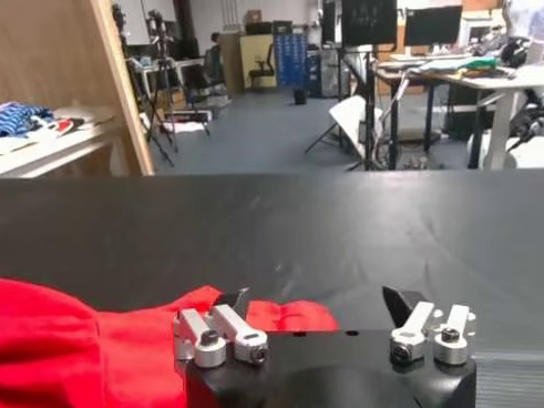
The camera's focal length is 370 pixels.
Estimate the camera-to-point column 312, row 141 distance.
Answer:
371 centimeters
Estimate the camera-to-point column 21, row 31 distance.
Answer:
133 centimeters
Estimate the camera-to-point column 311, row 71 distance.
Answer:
623 centimeters
